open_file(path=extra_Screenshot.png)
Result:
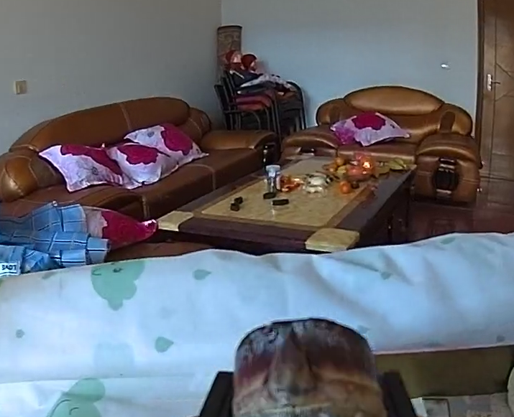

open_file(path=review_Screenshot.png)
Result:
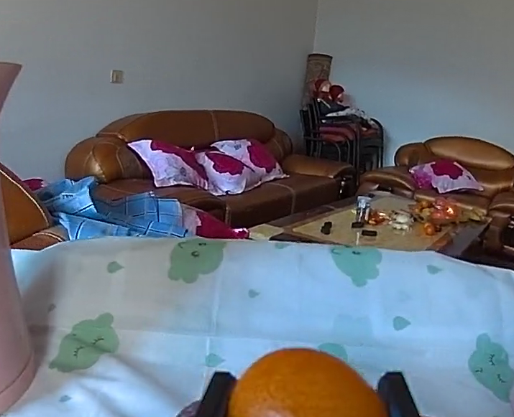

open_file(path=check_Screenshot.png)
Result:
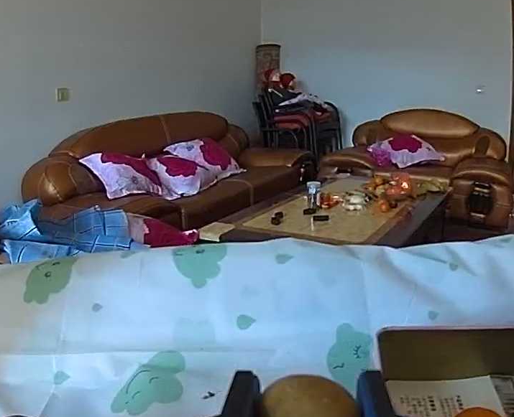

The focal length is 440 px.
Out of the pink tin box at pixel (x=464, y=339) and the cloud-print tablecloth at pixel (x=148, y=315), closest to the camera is the pink tin box.
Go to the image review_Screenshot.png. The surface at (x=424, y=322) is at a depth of 0.32 m.
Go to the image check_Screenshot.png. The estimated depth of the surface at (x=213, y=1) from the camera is 3.90 m.
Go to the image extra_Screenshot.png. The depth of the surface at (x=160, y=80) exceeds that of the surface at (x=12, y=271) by 2.79 m.
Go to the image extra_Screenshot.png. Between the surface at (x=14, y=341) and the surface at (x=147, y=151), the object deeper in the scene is the surface at (x=147, y=151).
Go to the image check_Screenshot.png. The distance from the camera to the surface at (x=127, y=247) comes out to 1.37 m.
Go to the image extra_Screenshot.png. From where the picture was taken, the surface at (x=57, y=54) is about 2.75 m away.
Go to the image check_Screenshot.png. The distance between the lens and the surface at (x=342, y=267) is 0.33 m.
